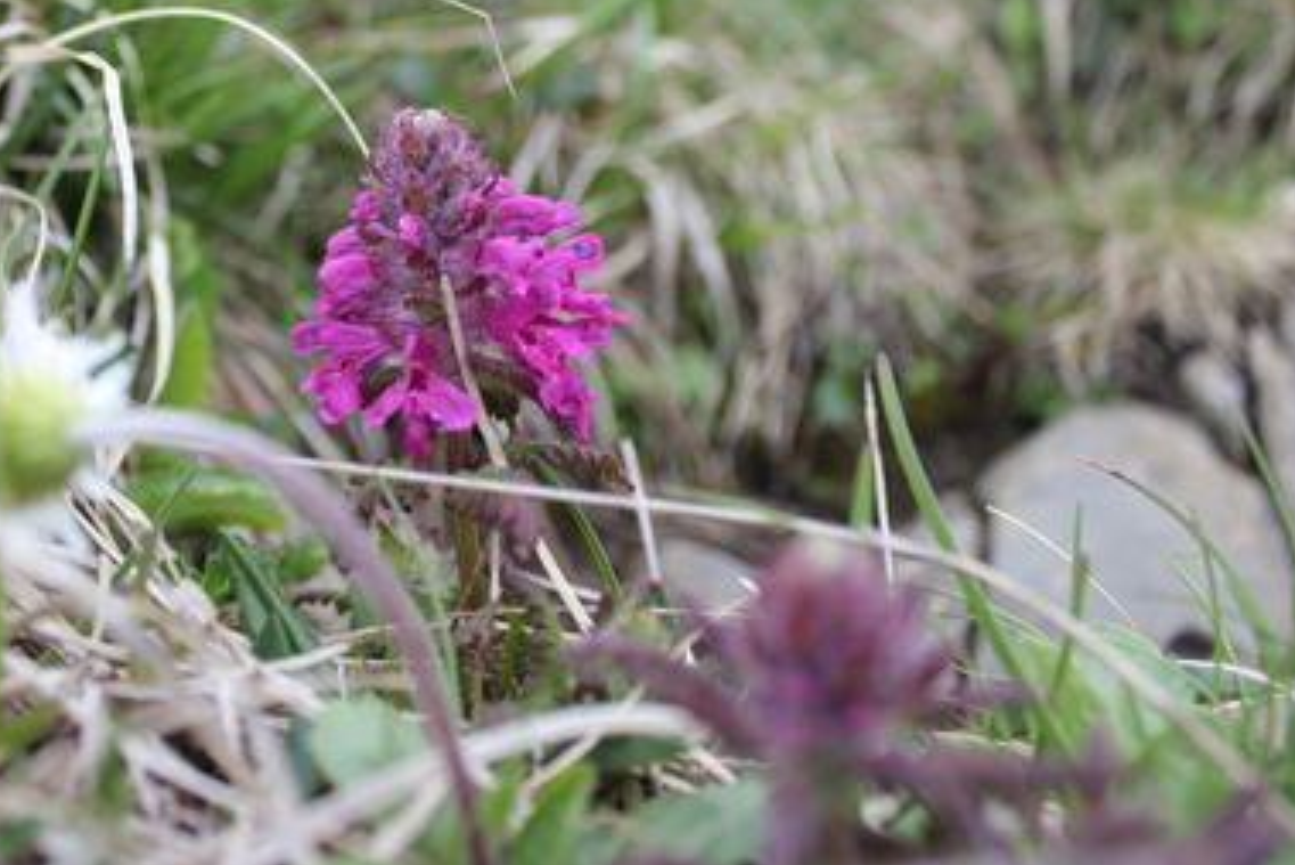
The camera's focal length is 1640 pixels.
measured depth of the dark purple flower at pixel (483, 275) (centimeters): 19.0
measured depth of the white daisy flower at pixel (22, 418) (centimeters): 14.8
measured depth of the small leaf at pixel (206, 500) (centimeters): 24.6
